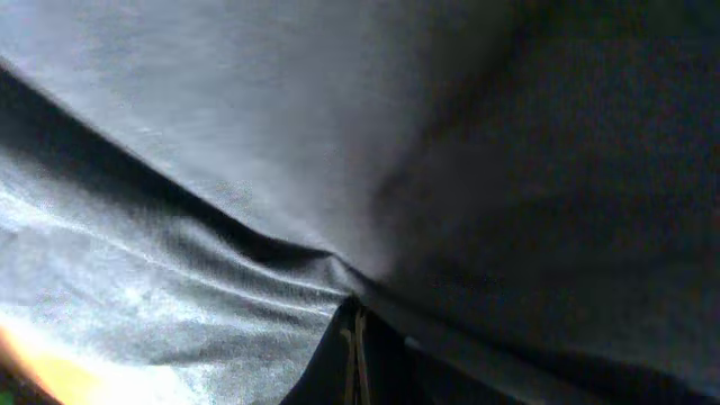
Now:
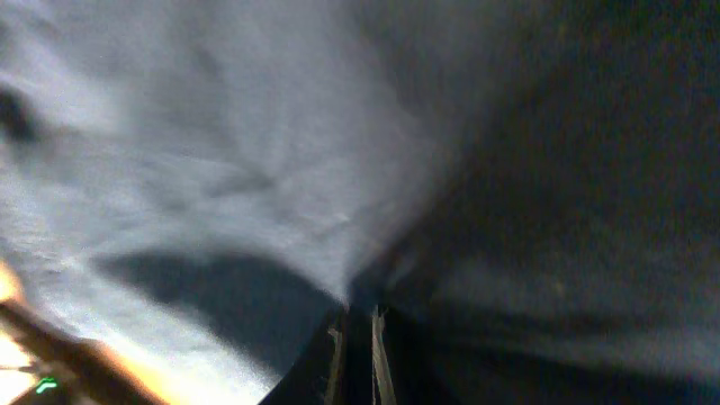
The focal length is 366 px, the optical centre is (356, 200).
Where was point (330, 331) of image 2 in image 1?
on the gripper
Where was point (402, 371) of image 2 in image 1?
on the gripper
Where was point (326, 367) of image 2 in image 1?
on the gripper
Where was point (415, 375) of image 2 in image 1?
on the gripper
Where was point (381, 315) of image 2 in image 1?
on the gripper
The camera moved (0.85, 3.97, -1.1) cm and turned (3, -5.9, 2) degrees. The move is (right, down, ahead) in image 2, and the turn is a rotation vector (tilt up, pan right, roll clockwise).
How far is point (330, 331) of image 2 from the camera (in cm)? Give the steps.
In image 1: it moves with the camera, so can't triangulate
Estimated depth ≈ 7.7 cm
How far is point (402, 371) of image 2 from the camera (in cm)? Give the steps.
In image 1: it moves with the camera, so can't triangulate
Estimated depth ≈ 6.1 cm
